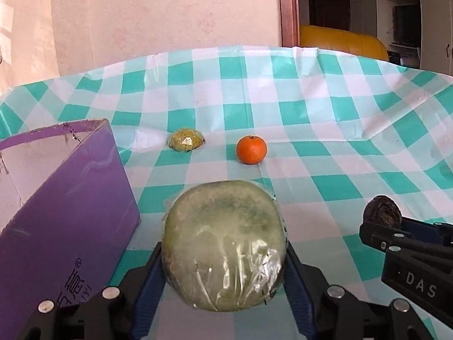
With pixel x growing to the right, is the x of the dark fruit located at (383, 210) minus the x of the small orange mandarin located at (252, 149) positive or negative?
Positive.

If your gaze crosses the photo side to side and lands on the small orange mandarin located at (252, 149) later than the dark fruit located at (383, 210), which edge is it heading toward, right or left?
Left.

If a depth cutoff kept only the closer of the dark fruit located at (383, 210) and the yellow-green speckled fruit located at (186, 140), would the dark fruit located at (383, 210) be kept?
Yes.

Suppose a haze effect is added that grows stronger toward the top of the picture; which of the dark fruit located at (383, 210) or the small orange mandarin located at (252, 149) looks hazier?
The small orange mandarin.

